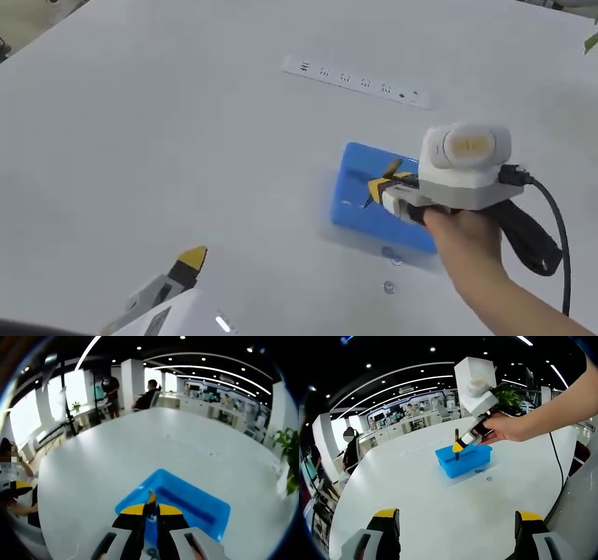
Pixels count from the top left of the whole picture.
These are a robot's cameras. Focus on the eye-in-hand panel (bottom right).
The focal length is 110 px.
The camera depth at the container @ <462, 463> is 0.30 m.
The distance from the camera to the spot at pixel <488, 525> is 0.16 m.
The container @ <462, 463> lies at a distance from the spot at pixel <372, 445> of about 3.93 m.
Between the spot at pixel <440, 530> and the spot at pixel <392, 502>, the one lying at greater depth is the spot at pixel <392, 502>.
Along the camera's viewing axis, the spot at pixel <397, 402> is 4.71 m out.
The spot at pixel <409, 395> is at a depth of 4.77 m.
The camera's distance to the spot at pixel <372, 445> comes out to 3.08 m.
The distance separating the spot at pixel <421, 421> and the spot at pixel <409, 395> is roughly 1.67 m.
